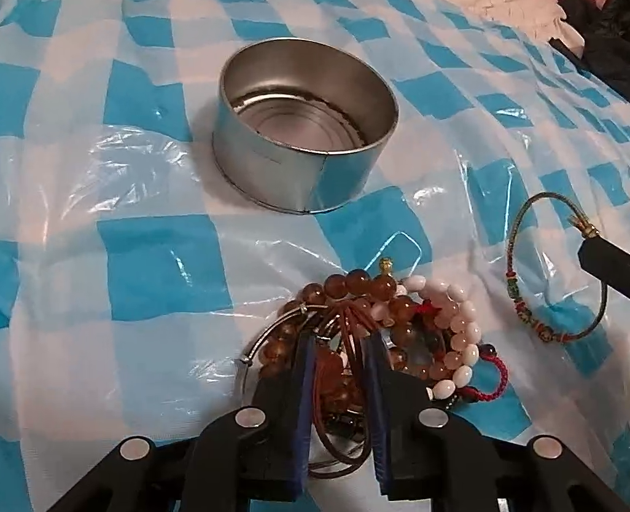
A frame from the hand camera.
Q1. what's the real distance the surface at [222, 50] to the surface at [171, 375]
I need it in cm. Roughly is fine. Leave out the unit.
A1. 24

Q2. Quick one: depth of the surface at [124, 7], in cm? Roughly is fine. Leave out the unit.
A2. 24

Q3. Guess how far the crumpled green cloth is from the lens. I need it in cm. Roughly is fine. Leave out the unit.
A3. No crumpled green cloth in this image

Q4. Locate the blue-and-white checked plastic sheet with one point.
A4. [30, 243]

